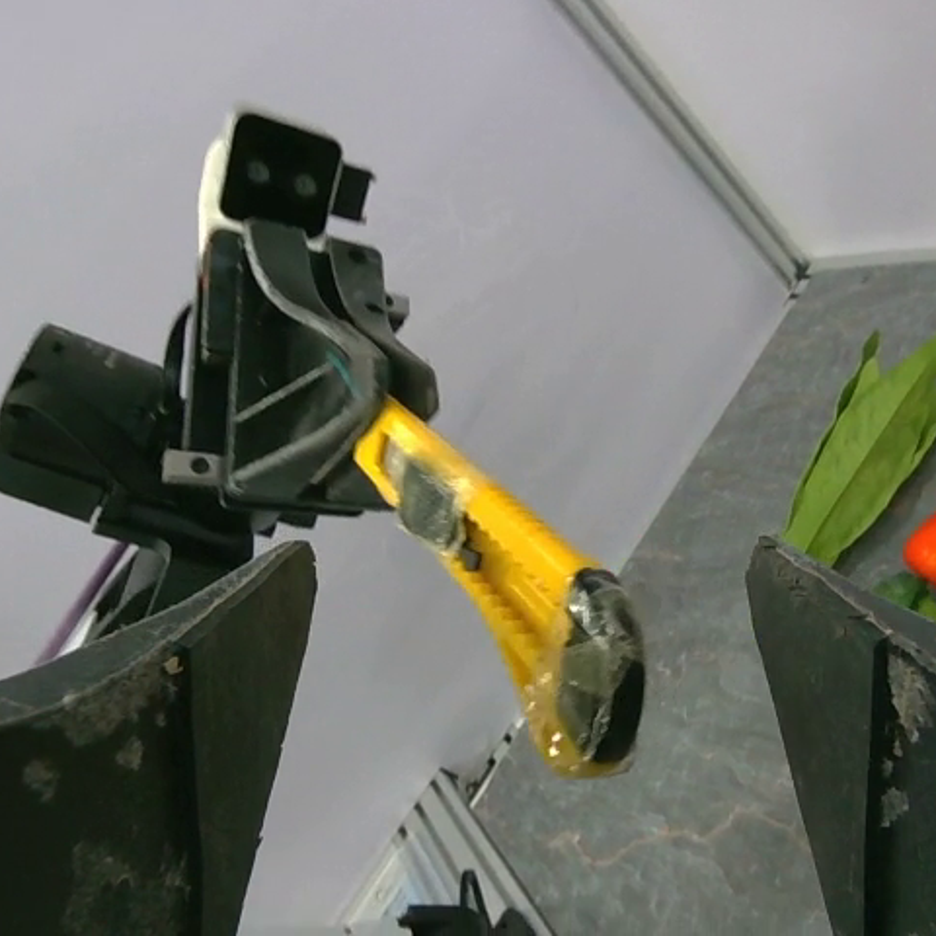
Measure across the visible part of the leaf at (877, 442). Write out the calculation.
Actual size ≈ 6.7 cm
Endpoints: (835, 421), (914, 461)
Apparent size = √((914 - 835)² + (461 - 421)²) = 89 px
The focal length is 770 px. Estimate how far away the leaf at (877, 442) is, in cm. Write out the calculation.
Depth = focal length × actual size / apparent size = 770 × 6.7 / 89 = 58.0 cm
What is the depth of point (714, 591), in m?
0.702
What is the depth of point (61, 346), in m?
0.302
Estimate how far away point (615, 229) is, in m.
0.829
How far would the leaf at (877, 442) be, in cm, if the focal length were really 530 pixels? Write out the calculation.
Depth = focal length × actual size / apparent size = 530 × 6.7 / 89 = 39.9 cm
